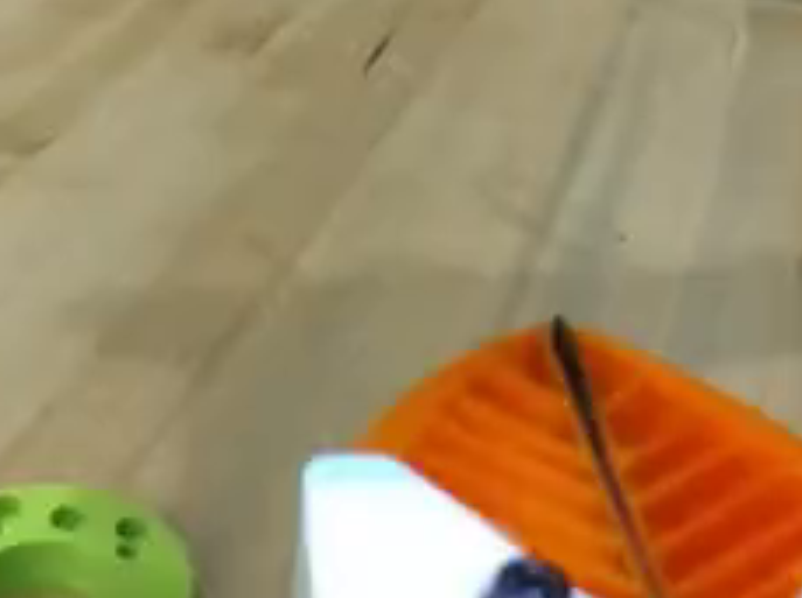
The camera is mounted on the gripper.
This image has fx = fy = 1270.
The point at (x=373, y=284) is zero inches above the table.
